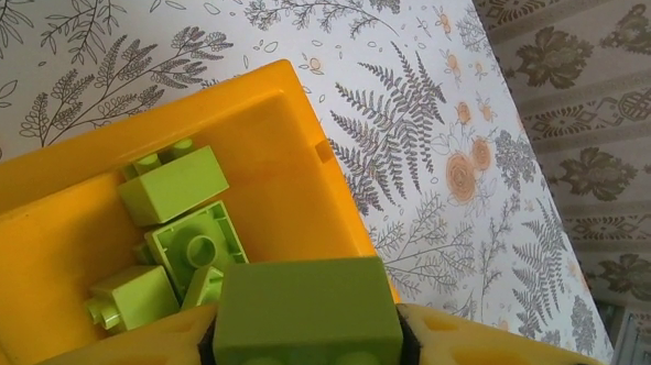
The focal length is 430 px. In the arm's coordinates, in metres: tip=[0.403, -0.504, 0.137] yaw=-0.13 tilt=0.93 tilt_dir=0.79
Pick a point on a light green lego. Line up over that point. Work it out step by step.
Light green lego: pixel (306, 341)
Going straight down, the gripper lands at: (310, 323)
Error right in the image ≈ -0.014 m
Error up in the image ≈ 0.000 m
Image right, in the arm's axes = (cos(yaw), sin(yaw)) = (cos(-0.13), sin(-0.13)) = (0.992, -0.130)
Image up, in the arm's axes = (-sin(yaw), cos(yaw)) = (0.130, 0.992)
Move = error right × image right + error up × image up = -0.014 × (0.992, -0.130) + 0.000 × (0.130, 0.992) = (-0.014, 0.002) m
Target = tip + move = (0.403, -0.504) + (-0.014, 0.002) = (0.389, -0.502) m
Length of the move = √((-0.014)² + 0.002²) = 0.014 m
Lined up to begin with (within 0.02 m)? 0.014 < 0.02, so yes
